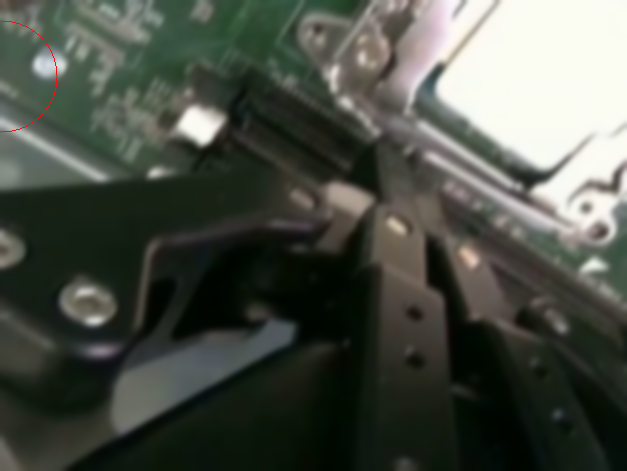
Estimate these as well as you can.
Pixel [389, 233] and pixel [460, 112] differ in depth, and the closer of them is pixel [389, 233].
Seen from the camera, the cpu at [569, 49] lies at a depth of 14 centimeters.
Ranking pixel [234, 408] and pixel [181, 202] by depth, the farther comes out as pixel [181, 202].
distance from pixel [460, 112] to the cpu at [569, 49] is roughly 3 centimeters
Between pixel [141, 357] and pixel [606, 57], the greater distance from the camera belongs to pixel [606, 57].
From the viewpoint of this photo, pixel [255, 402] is 7 centimeters away.
